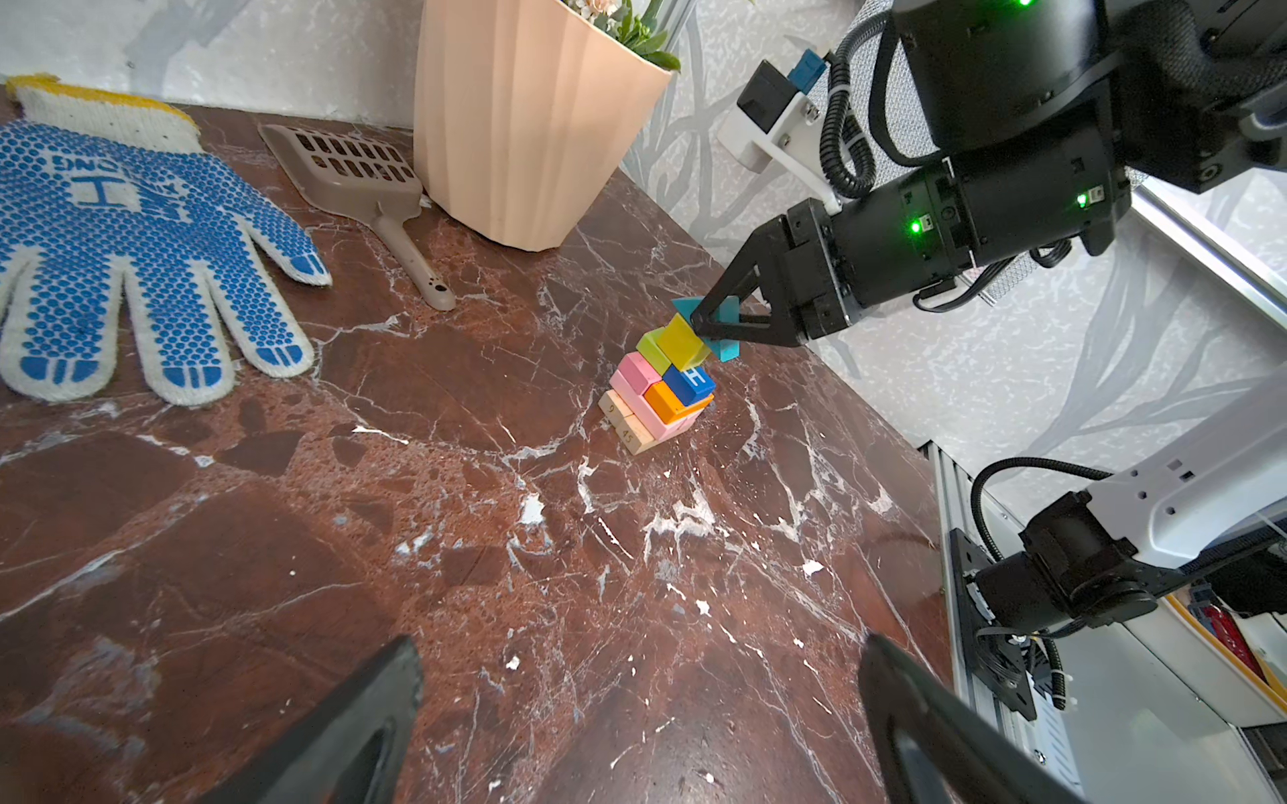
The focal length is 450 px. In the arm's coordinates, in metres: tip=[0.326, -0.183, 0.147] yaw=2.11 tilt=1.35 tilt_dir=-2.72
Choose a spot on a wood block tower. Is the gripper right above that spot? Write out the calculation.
Wood block tower: pixel (659, 390)
Where the gripper would land: (464, 798)
Offset right in the image: about 0.071 m
Offset up in the image: about 0.221 m
Image right, in the arm's axes = (cos(yaw), sin(yaw)) = (cos(2.11), sin(2.11)) = (-0.513, 0.858)
Image up, in the arm's axes = (-sin(yaw), cos(yaw)) = (-0.858, -0.513)
Move = offset right * image right + offset up * image up = 0.071 * (-0.513, 0.858) + 0.221 * (-0.858, -0.513) = (-0.226, -0.052) m
Target = tip + move = (0.326, -0.183) + (-0.226, -0.052) = (0.100, -0.235) m
Distance to move = sqrt((-0.226)^2 + (-0.052)^2) = 0.232 m
Lined up (within 0.02 m)? 0.232 >= 0.02, so no
